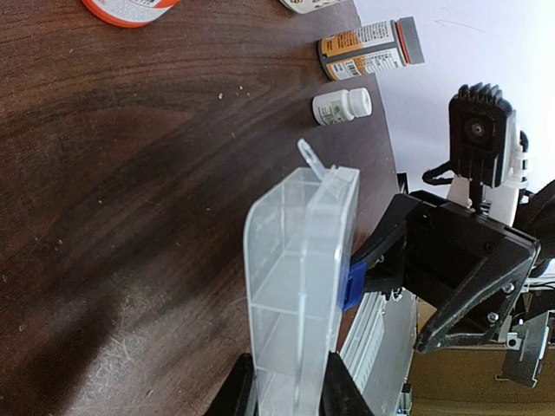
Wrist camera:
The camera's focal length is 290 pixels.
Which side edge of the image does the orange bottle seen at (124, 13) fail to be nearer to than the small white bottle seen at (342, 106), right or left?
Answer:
Right.
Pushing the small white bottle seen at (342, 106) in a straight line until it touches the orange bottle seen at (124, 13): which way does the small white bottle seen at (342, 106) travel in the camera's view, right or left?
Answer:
Left.
